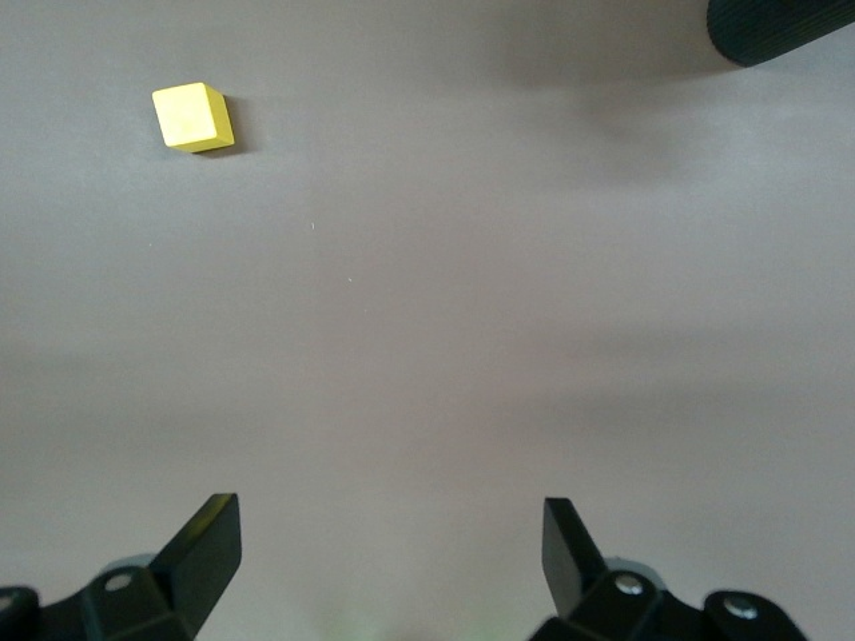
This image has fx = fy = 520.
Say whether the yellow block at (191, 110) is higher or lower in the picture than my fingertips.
higher
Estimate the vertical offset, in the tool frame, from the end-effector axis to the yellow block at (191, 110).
21.6cm up
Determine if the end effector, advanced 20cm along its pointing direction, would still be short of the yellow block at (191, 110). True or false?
true
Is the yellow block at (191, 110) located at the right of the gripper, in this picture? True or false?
false
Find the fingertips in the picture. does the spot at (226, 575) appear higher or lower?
lower
